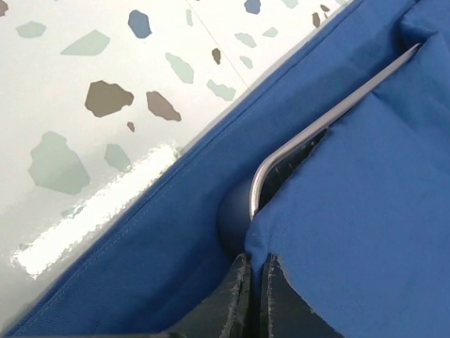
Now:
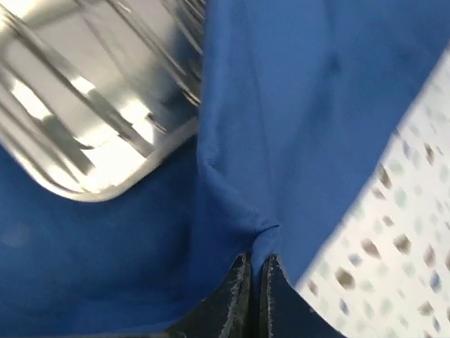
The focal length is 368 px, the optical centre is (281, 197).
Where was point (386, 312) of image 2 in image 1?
out of view
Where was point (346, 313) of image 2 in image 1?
out of view
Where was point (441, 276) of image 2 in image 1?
out of view
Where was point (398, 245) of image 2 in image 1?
out of view
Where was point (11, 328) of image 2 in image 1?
out of view
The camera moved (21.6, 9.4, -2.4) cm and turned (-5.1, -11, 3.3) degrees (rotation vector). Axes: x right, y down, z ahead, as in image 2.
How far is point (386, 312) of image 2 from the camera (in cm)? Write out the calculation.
Match in image 1: out of view, so can't triangulate
Depth by eye ≈ 34.3 cm
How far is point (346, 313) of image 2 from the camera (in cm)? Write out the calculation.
Match in image 1: out of view, so can't triangulate
Depth by eye ≈ 32.4 cm
